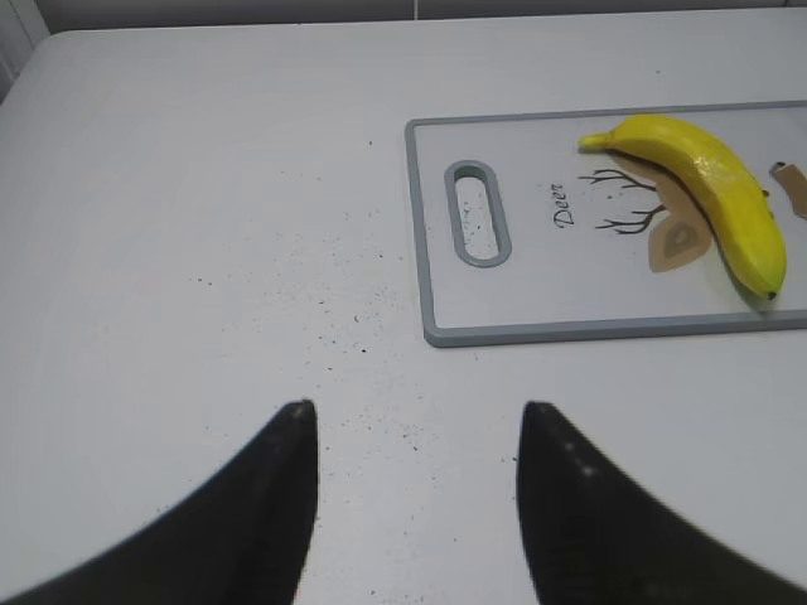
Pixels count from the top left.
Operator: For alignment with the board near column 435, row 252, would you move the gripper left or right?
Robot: Right.
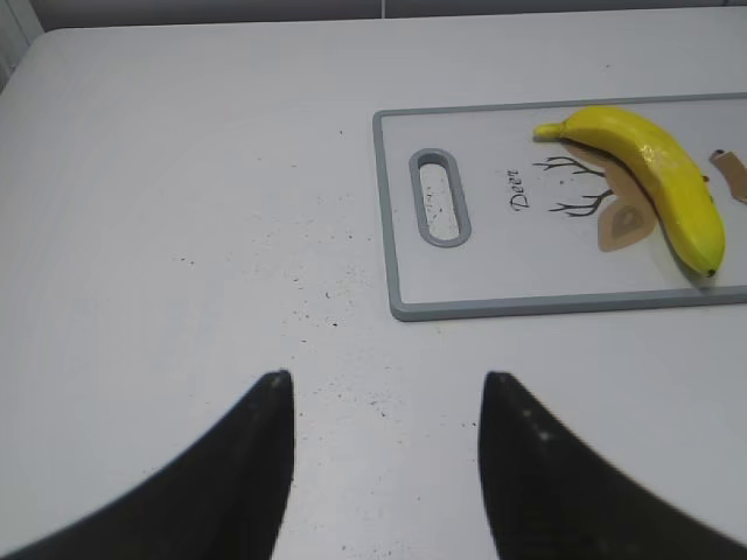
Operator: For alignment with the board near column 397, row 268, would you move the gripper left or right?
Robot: Right.
